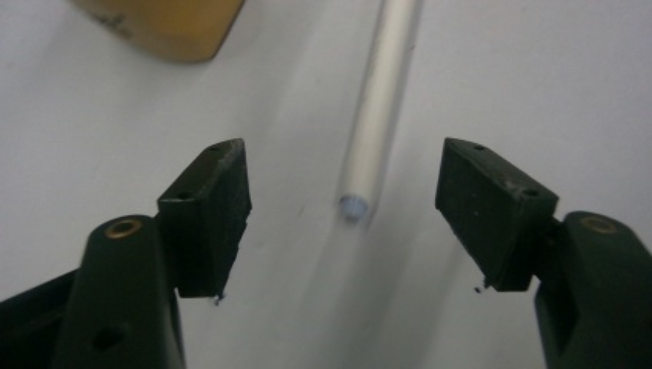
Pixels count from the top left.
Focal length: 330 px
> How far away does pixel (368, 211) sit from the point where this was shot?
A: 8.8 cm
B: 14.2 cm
B: 14.2 cm
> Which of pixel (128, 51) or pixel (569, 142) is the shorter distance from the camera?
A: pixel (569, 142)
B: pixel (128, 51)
A: pixel (569, 142)
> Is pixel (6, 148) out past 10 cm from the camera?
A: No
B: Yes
B: Yes
